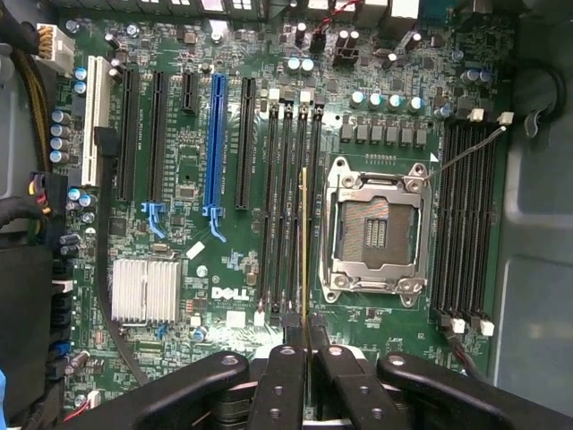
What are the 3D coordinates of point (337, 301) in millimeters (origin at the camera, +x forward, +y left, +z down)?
(252, -38, 59)

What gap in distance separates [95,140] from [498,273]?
29.1cm

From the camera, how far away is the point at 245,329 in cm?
25.2

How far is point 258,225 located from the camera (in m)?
0.250

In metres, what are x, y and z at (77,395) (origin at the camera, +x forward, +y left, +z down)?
(0.252, 0.150, 0.127)

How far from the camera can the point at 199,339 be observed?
0.249m

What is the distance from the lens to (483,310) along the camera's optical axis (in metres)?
0.254

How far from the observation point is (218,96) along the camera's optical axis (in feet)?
0.782

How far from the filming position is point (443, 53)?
249 mm

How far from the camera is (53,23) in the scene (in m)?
0.242

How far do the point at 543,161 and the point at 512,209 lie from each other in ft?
0.125

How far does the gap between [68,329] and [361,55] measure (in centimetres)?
28.4

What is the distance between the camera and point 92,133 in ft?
0.765

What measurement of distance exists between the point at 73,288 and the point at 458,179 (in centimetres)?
28.3

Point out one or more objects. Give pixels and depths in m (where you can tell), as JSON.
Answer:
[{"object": "empty processor socket", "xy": [375, 223], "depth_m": 0.250}, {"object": "ram", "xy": [304, 243]}]

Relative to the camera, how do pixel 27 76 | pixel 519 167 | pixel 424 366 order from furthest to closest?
pixel 519 167, pixel 27 76, pixel 424 366

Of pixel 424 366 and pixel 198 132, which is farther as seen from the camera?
pixel 198 132
